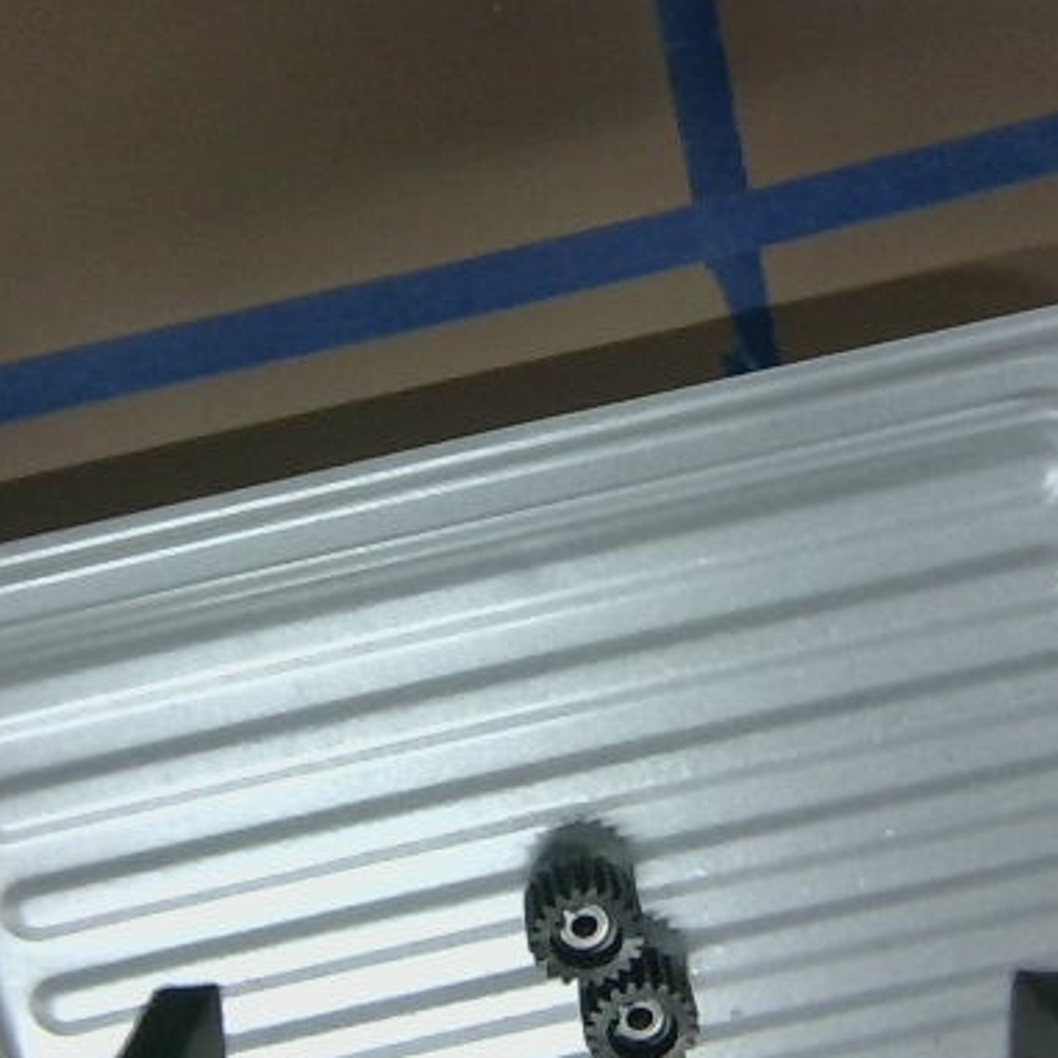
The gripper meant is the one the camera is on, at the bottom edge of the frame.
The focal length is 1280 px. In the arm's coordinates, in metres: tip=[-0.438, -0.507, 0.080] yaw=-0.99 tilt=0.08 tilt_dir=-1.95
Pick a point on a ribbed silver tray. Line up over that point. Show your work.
Ribbed silver tray: pixel (456, 631)
Going straight down, the gripper lands at: (560, 790)
Offset right in the image ≈ -0.019 m
Offset up in the image ≈ 0.031 m
Image right, in the arm's axes = (cos(yaw), sin(yaw)) = (cos(-0.99), sin(-0.99)) = (0.549, -0.836)
Image up, in the arm's axes = (-sin(yaw), cos(yaw)) = (0.836, 0.549)
Move = offset right × image right + offset up × image up = -0.019 × (0.549, -0.836) + 0.031 × (0.836, 0.549) = (0.015, 0.033) m
Goal = tip + move = (-0.438, -0.507) + (0.015, 0.033) = (-0.423, -0.474) m
Length of the move = √(0.015² + 0.033²) = 0.036 m
Lined up before the move (within 0.02 m)? 0.036 ≥ 0.02, so no
